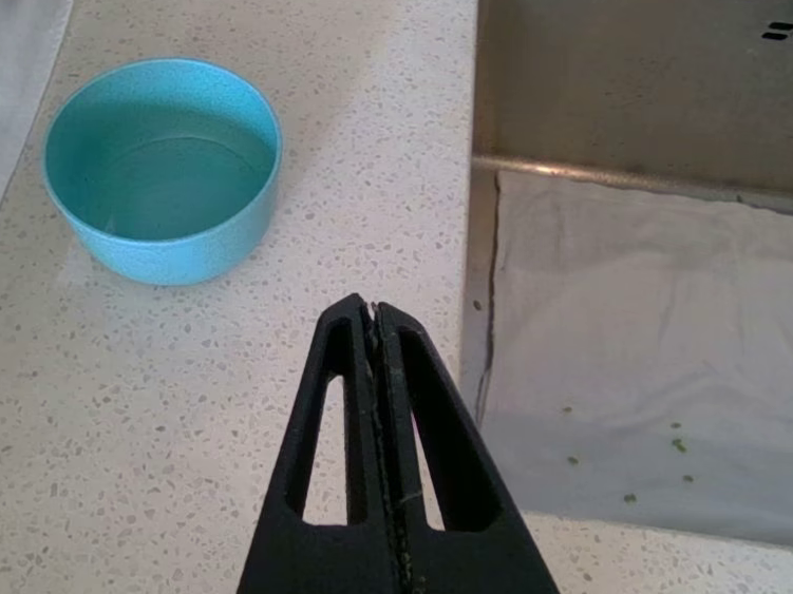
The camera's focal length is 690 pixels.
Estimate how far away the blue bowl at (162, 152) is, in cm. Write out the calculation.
Actual size ≈ 10.5 cm
Endpoints: (143, 282), (176, 59)
Size in pixels = √((176 - 143)² + (282 - 59)²) = 225 px
Distance = focal length · actual size / size in pixels = 690 · 10.5 / 225 = 32.2 cm
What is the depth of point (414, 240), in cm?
35.3
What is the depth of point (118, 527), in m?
0.30
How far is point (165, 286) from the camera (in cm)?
34.2
